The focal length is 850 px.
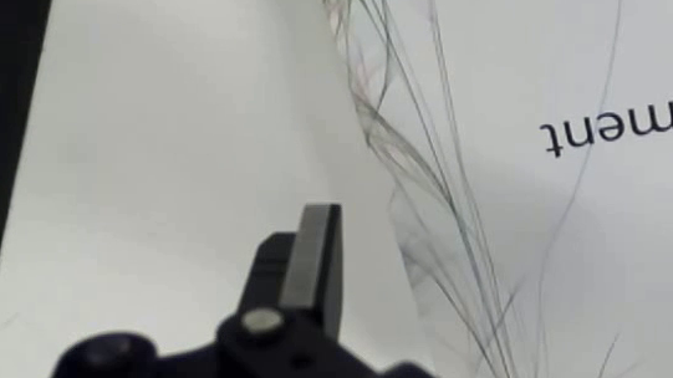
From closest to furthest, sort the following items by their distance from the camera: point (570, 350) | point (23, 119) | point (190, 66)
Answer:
1. point (570, 350)
2. point (190, 66)
3. point (23, 119)

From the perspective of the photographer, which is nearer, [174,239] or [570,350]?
[570,350]

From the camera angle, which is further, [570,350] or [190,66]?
[190,66]

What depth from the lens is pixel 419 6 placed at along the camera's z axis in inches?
8.76

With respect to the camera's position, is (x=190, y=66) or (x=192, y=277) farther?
(x=192, y=277)

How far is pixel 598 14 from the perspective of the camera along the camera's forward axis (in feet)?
0.693

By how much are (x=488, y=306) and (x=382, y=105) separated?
71 millimetres

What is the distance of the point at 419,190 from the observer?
0.247 m

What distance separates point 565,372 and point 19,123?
0.210 m

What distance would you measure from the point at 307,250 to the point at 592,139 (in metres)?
0.117

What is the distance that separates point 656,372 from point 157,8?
197 millimetres

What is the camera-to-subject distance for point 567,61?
0.218m

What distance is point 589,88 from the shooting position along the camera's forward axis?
0.220m

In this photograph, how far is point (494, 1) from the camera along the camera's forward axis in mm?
217

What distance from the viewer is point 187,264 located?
330 mm

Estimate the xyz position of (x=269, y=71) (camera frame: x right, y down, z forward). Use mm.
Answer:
(-22, -40, 286)

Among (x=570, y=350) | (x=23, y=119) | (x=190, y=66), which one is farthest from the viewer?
(x=23, y=119)

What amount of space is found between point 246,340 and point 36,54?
22.2 centimetres

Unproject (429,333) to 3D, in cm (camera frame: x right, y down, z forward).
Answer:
(3.0, 4.5, 26.8)

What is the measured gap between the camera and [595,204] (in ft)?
0.769

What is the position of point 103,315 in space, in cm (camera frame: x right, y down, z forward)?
(-9.1, 5.0, 35.1)

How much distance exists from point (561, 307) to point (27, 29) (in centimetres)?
20.1

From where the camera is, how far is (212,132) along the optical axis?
0.302 meters
